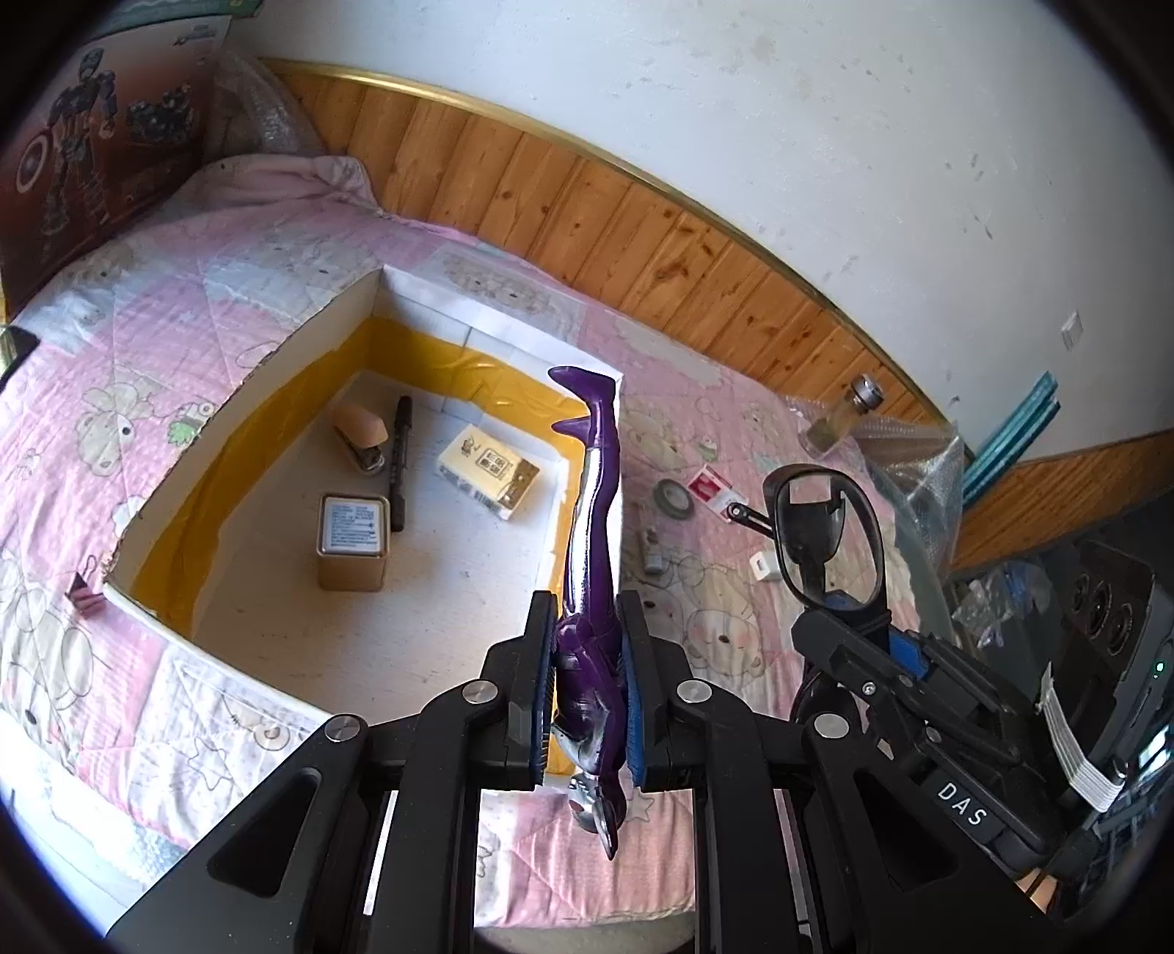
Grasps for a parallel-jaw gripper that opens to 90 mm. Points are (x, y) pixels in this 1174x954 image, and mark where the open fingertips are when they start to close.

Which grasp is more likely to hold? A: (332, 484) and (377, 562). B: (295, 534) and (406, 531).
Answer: B

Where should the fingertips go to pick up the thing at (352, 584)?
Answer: [[303, 546], [399, 551]]

